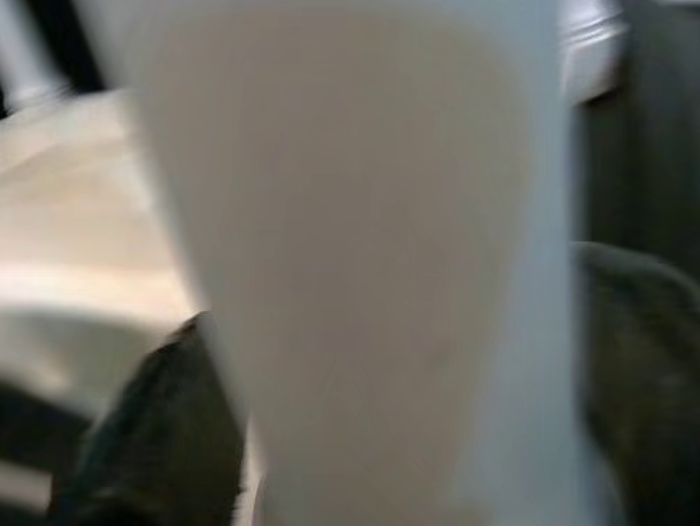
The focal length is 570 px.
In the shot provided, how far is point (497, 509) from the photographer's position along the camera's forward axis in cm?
6.8

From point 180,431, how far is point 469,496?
0.035 m

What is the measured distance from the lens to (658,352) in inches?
2.49

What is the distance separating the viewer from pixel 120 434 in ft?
0.209

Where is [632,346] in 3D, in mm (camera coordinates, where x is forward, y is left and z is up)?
(64, -32, -9)

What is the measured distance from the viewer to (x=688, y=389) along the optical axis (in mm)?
61

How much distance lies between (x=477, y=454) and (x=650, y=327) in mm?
24

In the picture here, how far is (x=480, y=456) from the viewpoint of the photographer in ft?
0.214

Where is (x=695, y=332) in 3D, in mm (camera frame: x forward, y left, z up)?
(64, -39, -8)

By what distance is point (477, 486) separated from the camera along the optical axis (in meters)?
0.067

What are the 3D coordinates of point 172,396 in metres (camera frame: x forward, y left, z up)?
(0.067, 0.021, -0.016)

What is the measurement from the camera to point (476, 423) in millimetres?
64

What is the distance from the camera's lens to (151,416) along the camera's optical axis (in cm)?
6.5

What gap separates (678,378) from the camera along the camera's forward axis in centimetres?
6.2
